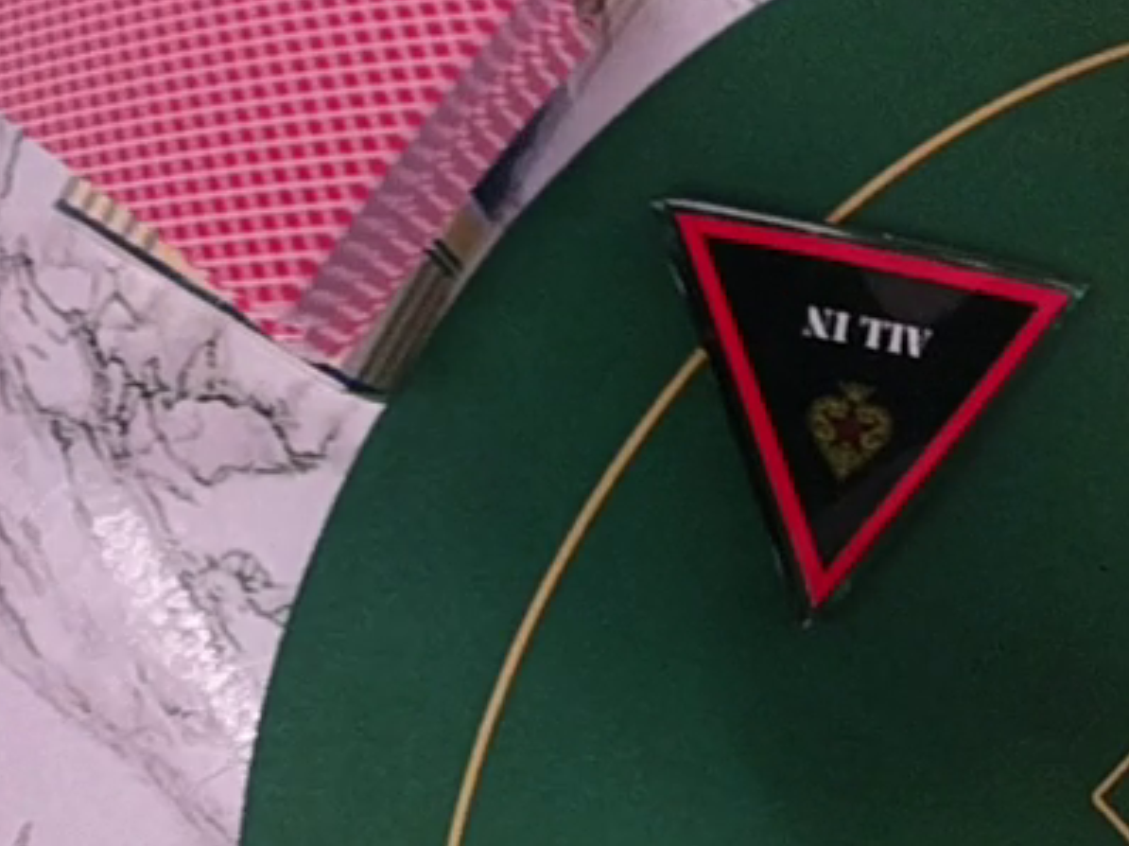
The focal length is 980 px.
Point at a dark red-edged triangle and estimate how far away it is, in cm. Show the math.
Pixel: (860, 350)
Opposite edges: (678, 234), (946, 453)
Size in the image = sqrt((946 - 678)^2 + (453 - 234)^2) = 346 px
True size ≈ 5.1 cm
Depth = focal length * true size / size in the image = 980 * 5.1 / 346 = 14.4 cm
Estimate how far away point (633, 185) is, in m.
0.150
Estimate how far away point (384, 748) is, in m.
0.148
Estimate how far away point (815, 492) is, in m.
0.139
